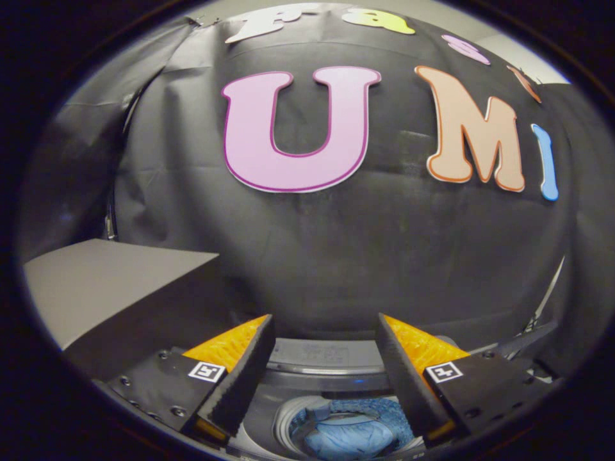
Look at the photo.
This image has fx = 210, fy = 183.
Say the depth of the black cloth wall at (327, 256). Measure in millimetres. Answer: Somewhere near 374 mm.
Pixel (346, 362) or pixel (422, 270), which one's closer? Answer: That would be pixel (346, 362).
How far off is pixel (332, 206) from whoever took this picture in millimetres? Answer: Somewhere near 351 mm.
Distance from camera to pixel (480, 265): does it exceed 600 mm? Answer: nope
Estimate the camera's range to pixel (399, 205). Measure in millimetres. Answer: Close to 337 mm.
